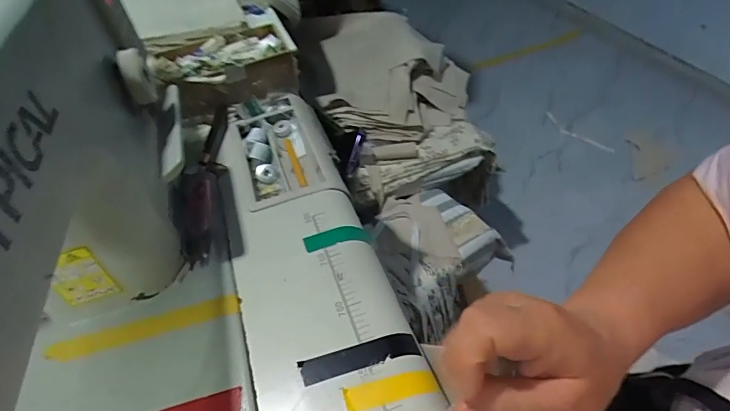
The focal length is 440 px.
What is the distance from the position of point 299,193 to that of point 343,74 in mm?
713

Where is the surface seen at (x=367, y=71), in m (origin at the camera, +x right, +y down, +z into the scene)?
(0.006, -0.308, 1.017)

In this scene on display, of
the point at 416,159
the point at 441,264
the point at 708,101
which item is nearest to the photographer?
the point at 441,264

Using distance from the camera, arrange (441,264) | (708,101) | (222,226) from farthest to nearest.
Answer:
(708,101), (441,264), (222,226)

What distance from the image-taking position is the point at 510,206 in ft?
4.225

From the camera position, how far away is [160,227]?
342mm

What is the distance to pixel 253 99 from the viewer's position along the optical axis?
1.629 feet

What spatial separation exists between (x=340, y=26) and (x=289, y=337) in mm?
671

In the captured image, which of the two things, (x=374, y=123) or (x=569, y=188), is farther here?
(x=569, y=188)

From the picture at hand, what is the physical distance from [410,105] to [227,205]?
58.8 cm

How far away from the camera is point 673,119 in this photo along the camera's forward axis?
1299 millimetres

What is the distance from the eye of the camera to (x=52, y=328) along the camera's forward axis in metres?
0.338

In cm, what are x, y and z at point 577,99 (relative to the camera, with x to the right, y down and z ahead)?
(73.3, -36.5, 152.4)

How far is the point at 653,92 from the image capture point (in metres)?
1.286

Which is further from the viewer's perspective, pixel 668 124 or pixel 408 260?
pixel 668 124

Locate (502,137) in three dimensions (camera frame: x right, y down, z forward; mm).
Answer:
(483, -239, 1547)

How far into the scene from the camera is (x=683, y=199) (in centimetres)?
33.8

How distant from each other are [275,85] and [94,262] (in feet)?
0.935

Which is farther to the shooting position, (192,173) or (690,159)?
(690,159)

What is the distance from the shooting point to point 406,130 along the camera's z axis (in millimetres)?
898

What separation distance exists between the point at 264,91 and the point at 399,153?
0.423 m

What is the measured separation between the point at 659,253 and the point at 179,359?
35.9 centimetres

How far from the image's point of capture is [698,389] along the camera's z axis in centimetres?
35.8
